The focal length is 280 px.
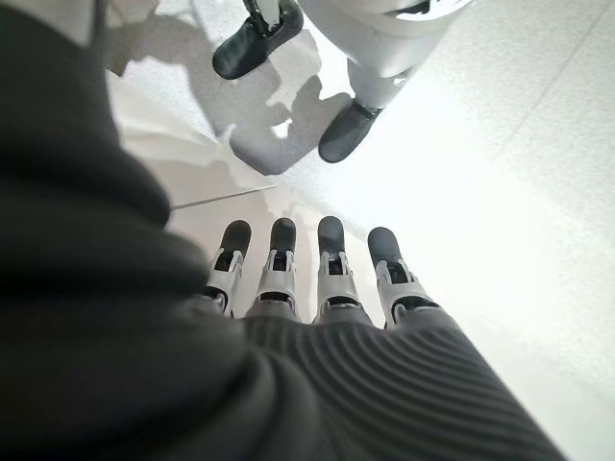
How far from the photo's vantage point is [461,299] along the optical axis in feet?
1.658

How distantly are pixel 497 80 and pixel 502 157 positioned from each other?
123 millimetres

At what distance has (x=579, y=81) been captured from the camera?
43.1 centimetres

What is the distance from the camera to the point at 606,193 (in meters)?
0.450

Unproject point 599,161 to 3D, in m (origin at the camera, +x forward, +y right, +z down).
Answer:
(0.446, 0.512, -0.115)

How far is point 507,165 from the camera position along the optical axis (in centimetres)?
46.7

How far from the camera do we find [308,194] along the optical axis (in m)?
0.517

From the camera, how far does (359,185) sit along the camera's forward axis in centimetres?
50.3

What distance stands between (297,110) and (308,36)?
120 millimetres

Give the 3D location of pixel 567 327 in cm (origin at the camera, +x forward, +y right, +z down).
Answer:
(48.6, 49.6, 16.4)

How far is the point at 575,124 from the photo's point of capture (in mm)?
443

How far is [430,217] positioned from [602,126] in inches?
11.79

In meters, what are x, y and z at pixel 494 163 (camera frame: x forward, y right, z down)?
(0.469, 0.349, -0.115)

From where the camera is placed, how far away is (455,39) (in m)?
0.447

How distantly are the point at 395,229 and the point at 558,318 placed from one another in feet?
1.053

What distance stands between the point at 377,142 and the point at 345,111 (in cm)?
7.8

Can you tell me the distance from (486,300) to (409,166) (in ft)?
0.893

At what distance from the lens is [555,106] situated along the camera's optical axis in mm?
442
